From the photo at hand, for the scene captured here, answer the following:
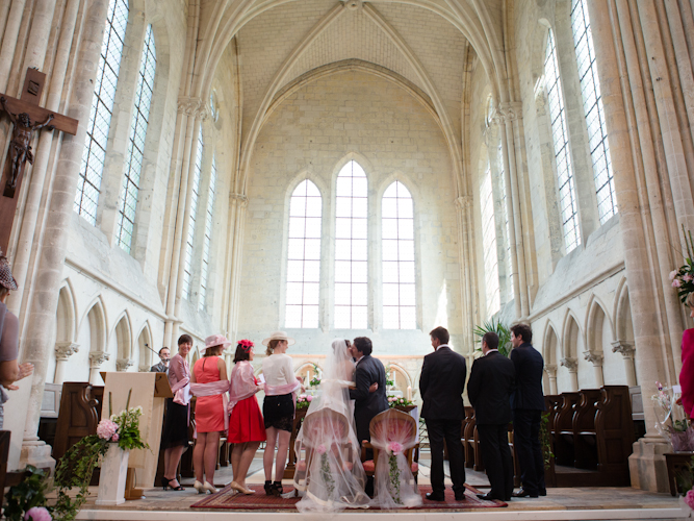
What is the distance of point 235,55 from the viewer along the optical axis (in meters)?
16.7

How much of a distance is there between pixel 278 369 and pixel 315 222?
12.5 m

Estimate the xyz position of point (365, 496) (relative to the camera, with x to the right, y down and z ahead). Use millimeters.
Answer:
(155, 1934, 4548)

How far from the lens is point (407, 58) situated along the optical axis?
17174 mm

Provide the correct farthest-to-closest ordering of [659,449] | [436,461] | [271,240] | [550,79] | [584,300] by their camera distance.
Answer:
[271,240] → [550,79] → [584,300] → [659,449] → [436,461]

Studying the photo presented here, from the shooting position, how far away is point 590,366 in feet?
30.9

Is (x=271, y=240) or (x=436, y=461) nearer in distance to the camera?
(x=436, y=461)

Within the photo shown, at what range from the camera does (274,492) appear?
16.6ft

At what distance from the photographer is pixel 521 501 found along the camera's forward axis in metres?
4.67

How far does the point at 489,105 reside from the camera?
1544cm

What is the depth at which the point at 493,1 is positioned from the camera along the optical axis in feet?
44.1

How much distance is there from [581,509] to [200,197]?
492 inches

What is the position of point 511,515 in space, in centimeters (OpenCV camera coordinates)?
(116, 179, 388)

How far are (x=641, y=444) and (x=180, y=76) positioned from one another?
11529mm

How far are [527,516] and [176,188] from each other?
10.2 meters

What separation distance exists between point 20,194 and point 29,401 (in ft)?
7.15

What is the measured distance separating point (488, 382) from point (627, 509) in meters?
1.39

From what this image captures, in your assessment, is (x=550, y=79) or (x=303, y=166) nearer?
(x=550, y=79)

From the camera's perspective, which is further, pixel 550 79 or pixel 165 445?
pixel 550 79

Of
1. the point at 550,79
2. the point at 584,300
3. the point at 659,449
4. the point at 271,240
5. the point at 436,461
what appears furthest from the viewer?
the point at 271,240

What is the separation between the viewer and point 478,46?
13.7m

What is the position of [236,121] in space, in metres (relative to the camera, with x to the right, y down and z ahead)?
(-3.42, -4.31, 17.30)

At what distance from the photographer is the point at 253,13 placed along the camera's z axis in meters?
14.4
